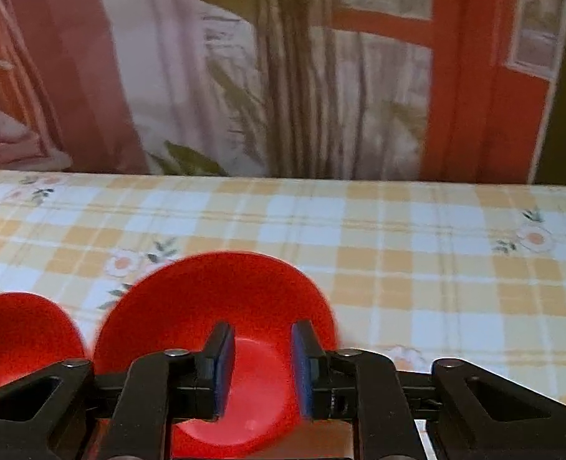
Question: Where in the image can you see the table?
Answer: (503, 285)

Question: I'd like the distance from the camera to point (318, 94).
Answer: 39.0 cm

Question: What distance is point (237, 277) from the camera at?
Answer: 25.1 cm

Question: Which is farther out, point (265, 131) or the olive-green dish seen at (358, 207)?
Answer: olive-green dish not visible

